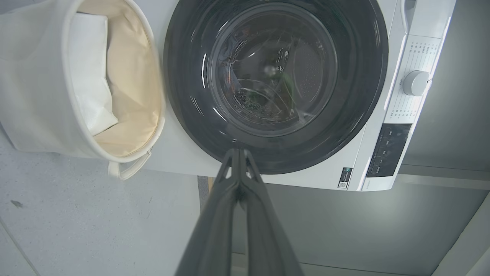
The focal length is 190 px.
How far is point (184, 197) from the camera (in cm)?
123.6
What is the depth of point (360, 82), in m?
0.383
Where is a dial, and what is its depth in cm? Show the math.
Pixel: (417, 82)
Edge pixels: (413, 95), (417, 70)
Size in the image = √((417 − 413)² + (95 − 70)²) = 25 px
Actual size ≈ 5.1 cm
Depth = focal length × actual size ÷ size in the image = 190 × 5.1 ÷ 25 = 38.8 cm
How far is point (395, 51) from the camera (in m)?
0.365
